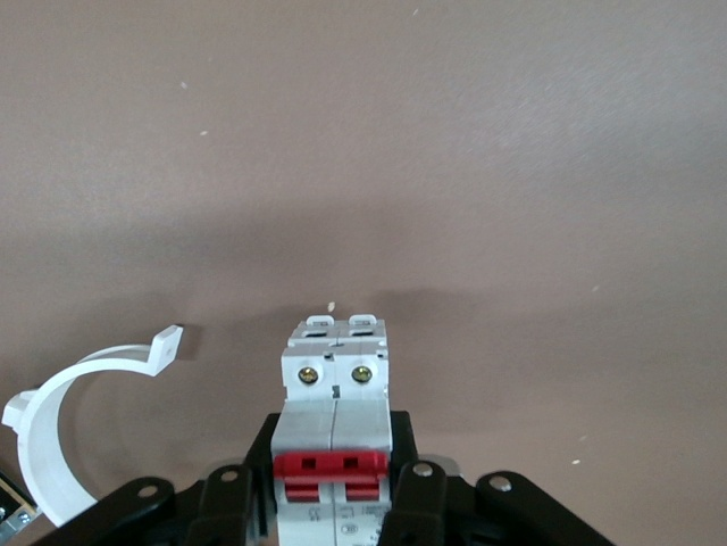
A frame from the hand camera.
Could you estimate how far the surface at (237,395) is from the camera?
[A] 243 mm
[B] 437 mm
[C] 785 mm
[A]

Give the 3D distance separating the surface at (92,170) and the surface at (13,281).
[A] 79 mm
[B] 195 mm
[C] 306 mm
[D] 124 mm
[A]

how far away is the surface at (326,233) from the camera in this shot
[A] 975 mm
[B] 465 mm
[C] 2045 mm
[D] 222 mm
[D]

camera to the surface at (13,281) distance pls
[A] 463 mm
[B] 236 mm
[B]

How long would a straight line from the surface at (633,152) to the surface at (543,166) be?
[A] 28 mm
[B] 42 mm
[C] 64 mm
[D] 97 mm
[B]

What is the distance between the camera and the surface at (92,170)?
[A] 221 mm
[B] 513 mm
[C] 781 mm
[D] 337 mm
[A]

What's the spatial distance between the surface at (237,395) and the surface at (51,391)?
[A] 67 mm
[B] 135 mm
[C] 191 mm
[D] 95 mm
[D]

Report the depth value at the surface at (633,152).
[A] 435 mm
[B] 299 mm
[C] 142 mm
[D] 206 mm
[D]

